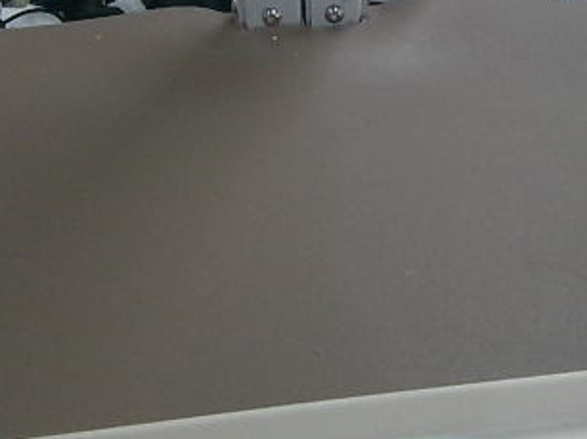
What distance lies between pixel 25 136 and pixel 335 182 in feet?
0.457

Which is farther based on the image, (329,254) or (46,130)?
(46,130)

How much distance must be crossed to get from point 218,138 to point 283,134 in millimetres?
28

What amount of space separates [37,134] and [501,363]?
0.229 metres

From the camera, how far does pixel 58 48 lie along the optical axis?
465 millimetres

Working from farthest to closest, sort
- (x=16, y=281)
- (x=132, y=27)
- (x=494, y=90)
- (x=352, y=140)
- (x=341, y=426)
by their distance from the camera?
(x=132, y=27), (x=494, y=90), (x=352, y=140), (x=16, y=281), (x=341, y=426)

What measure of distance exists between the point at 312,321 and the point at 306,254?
3.4 cm

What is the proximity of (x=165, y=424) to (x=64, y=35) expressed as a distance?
0.288 metres

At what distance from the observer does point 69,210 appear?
13.66 inches

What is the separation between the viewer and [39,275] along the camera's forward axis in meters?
0.317

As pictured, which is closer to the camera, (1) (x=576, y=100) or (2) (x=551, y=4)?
(1) (x=576, y=100)

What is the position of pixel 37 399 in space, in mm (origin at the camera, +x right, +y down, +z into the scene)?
(-74, 52, 270)

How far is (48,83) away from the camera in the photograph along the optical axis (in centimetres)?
43.6

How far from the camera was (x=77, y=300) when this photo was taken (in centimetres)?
30.5

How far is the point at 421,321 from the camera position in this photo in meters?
0.287

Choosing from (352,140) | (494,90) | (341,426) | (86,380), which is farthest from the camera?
(494,90)

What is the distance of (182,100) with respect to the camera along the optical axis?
16.35 inches

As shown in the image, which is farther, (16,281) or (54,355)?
(16,281)

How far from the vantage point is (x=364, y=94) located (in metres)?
0.412

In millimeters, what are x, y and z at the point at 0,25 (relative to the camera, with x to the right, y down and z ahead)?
(-203, -136, 633)

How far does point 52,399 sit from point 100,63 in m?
0.223

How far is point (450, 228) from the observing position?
12.83 inches

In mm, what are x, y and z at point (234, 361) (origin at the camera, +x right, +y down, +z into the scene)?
(-18, 43, 277)
